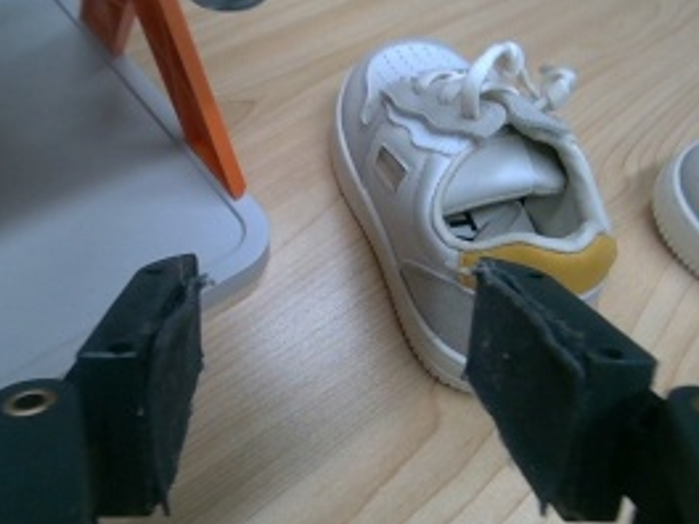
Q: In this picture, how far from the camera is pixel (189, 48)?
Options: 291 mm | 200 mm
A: 200 mm
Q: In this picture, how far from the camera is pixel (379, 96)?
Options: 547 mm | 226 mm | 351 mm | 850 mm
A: 226 mm
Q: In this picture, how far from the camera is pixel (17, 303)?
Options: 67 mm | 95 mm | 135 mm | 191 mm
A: 191 mm
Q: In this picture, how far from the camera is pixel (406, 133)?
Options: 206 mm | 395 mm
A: 206 mm
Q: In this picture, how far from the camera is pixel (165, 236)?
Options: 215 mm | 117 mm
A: 215 mm
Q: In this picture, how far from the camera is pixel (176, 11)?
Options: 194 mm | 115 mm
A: 194 mm
